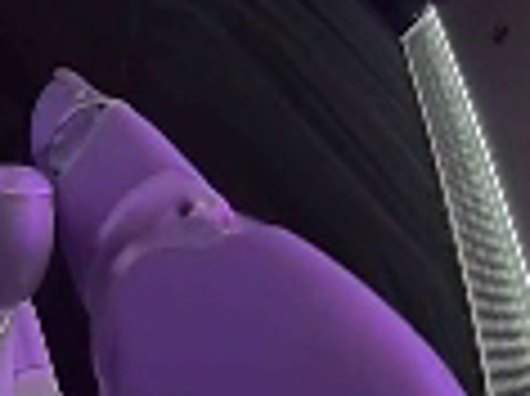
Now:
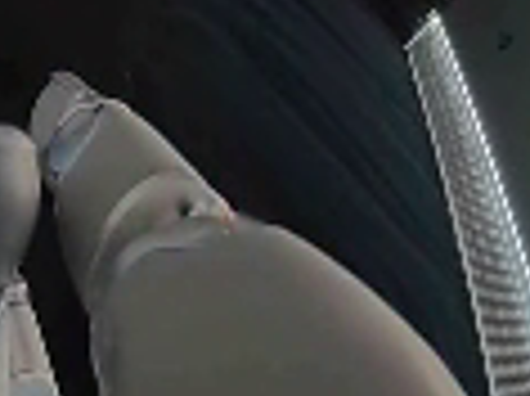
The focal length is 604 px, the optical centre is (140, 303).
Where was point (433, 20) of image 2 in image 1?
[429, 13]
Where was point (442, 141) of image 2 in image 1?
[438, 135]
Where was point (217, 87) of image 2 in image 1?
[213, 80]
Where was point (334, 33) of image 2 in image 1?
[330, 27]
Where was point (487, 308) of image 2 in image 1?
[482, 302]
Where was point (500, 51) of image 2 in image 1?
[496, 44]
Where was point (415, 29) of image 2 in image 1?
[411, 21]
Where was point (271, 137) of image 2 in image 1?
[267, 130]
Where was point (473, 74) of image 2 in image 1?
[469, 67]
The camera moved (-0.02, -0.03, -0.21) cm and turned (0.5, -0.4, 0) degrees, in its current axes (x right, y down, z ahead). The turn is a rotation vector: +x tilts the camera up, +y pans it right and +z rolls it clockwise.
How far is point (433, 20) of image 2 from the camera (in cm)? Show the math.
Same point in image 1: (429, 13)
Lens distortion: too large to triangulate
Estimated depth ≈ 265.6 cm
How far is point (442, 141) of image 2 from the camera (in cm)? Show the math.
Same point in image 1: (438, 135)
Lens distortion: too large to triangulate
Estimated depth ≈ 228.9 cm
